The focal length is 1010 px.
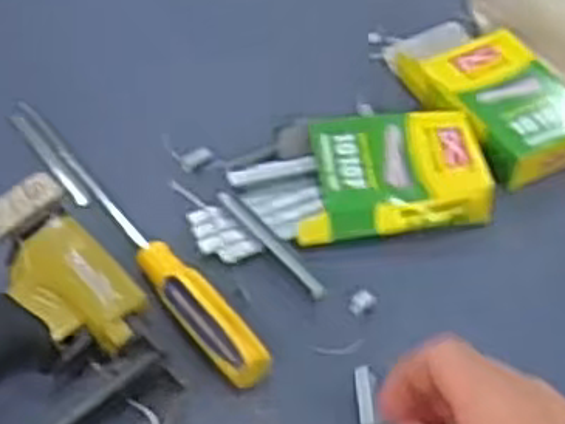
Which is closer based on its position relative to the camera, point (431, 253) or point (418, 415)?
point (418, 415)

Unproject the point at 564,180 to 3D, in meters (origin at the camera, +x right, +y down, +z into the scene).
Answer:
(0.195, -0.022, 0.743)

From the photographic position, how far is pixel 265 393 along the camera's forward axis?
61.2 centimetres

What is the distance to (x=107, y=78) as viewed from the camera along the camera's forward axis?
788mm

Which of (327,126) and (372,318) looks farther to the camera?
(327,126)

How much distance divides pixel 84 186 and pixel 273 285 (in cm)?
15.4

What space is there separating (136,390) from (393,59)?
0.36 meters

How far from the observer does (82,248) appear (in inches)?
24.35

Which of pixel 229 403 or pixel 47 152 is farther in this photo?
pixel 47 152

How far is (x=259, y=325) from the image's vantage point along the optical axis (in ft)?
2.14

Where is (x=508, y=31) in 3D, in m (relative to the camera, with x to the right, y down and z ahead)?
(0.171, -0.138, 0.815)

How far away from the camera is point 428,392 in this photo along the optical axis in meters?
0.44

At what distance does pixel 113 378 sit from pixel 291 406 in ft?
0.36

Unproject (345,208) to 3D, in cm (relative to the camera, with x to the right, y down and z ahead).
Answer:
(4.2, -0.2, 69.1)

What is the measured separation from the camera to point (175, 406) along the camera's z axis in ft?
1.97

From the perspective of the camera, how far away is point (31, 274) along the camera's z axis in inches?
24.27

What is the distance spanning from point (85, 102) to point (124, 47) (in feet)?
0.22

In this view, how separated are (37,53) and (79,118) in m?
0.07

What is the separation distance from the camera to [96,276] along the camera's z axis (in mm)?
609

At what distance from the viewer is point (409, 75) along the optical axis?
80.1cm

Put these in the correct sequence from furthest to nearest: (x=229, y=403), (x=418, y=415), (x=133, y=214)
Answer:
(x=133, y=214), (x=229, y=403), (x=418, y=415)

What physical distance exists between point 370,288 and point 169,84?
0.793ft

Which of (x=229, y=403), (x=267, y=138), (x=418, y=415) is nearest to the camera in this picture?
(x=418, y=415)
